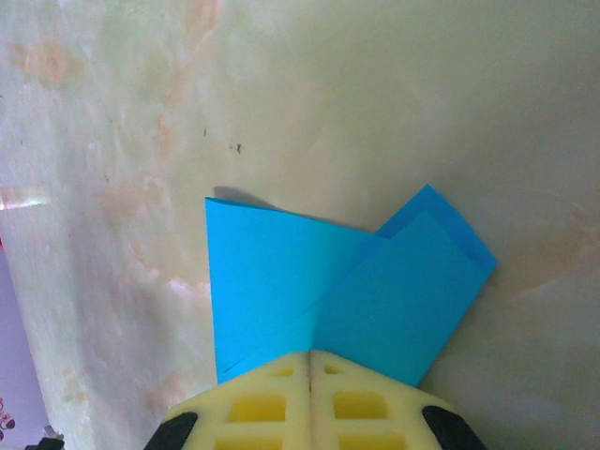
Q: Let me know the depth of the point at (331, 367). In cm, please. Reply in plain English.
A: Its depth is about 8.1 cm.
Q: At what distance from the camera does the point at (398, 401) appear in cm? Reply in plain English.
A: I'd say 6.6 cm.
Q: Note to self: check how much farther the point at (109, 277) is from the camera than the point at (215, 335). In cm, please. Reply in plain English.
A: It's 7.8 cm farther away.
